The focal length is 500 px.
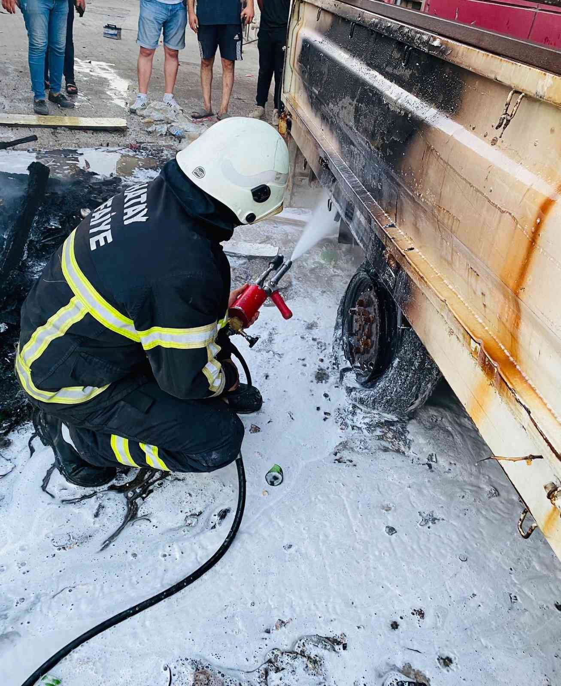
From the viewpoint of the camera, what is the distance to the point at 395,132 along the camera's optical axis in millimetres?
2031

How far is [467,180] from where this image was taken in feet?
5.03

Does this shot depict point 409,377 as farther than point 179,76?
No

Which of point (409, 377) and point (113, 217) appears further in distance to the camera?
point (409, 377)

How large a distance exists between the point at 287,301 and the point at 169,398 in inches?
59.6

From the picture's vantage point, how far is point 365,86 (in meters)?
2.36

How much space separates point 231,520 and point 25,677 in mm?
843

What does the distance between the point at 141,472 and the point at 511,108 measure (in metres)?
1.98

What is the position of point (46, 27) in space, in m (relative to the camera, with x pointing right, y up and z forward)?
(-2.44, 3.29, 5.21)

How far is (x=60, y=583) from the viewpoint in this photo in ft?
6.01

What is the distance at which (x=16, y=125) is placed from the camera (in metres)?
5.25

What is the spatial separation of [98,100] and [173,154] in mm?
2117

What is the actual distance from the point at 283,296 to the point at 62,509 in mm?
1924

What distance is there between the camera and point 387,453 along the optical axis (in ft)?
7.93

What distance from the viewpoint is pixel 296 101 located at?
374 cm

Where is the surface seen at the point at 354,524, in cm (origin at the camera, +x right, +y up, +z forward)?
(31, -76, 210)

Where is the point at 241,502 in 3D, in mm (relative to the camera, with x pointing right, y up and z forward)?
(-164, -663, 2072)

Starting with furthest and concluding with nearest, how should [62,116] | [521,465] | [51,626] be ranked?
[62,116] → [51,626] → [521,465]

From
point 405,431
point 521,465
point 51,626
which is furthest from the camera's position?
point 405,431

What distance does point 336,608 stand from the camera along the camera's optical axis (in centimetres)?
183

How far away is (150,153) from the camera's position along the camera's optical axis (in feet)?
17.1

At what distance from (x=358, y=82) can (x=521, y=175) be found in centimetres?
145

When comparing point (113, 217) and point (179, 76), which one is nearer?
point (113, 217)
